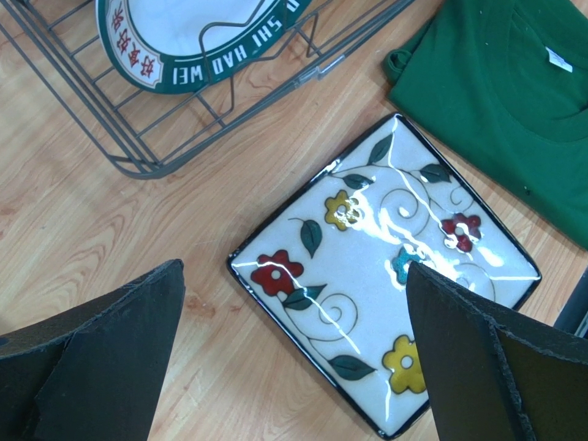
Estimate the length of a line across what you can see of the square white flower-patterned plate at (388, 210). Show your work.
True size ≈ 21.2 cm
Edge pixels: (304, 353), (477, 195)
Apparent size = √((477 − 304)² + (353 − 195)²) = 234 px
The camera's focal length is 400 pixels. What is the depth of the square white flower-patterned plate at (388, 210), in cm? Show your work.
Distance = focal length × true size ÷ apparent size = 400 × 21.2 ÷ 234 = 36.2 cm
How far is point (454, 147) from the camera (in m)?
0.374
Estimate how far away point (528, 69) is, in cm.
38.4
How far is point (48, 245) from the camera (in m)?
0.330
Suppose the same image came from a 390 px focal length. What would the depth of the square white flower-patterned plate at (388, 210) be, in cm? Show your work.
Distance = focal length × true size ÷ apparent size = 390 × 21.2 ÷ 234 = 35.3 cm
